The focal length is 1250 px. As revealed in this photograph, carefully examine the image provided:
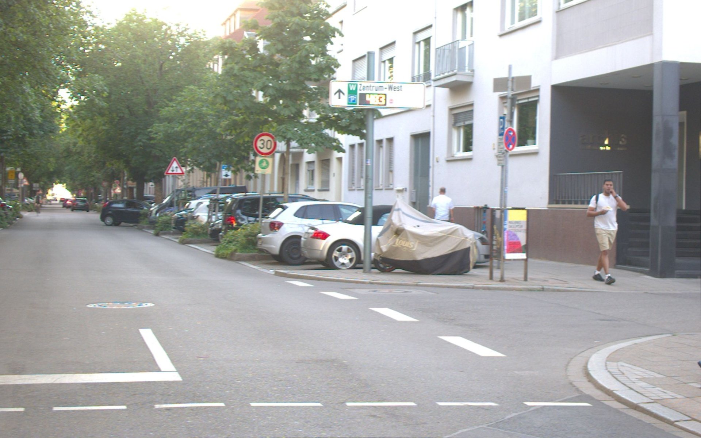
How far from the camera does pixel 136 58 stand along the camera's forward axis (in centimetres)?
6092

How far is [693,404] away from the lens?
30.8ft

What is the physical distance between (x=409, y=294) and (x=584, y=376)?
837cm

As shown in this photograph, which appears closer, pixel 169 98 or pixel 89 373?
pixel 89 373

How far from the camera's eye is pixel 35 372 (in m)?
10.5

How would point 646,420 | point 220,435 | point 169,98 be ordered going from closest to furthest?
1. point 220,435
2. point 646,420
3. point 169,98

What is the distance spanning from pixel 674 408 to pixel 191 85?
56874 millimetres

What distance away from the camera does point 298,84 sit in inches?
1185

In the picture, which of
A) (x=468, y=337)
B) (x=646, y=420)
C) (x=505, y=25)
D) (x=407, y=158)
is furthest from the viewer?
(x=407, y=158)

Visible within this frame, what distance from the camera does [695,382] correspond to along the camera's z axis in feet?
33.9

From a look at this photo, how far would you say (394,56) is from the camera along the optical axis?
44.0 m

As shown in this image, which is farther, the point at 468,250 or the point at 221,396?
the point at 468,250

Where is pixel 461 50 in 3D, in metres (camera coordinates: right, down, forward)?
(3.16, -4.55, 34.86)

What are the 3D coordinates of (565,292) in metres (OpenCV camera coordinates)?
(3.61, 1.28, 20.76)

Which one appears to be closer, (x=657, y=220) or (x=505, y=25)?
(x=657, y=220)

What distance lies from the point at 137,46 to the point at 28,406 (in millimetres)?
54024

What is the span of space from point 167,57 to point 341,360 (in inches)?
2083

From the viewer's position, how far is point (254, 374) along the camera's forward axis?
1045cm

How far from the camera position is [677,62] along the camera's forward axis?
23339 millimetres

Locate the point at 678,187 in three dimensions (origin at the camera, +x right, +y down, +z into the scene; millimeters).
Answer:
(6141, -511, 23281)

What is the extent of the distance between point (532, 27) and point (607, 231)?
371 inches

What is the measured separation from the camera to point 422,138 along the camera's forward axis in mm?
40170

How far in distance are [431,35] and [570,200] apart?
12487 millimetres
